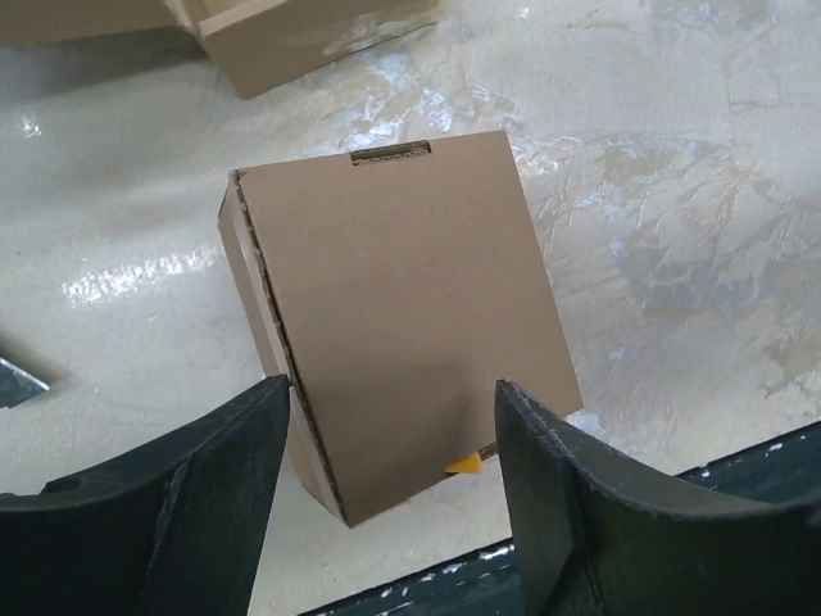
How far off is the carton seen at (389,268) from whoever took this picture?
156 millimetres.
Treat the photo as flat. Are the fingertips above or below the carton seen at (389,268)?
Below.
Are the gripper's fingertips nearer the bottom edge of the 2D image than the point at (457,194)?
Yes.
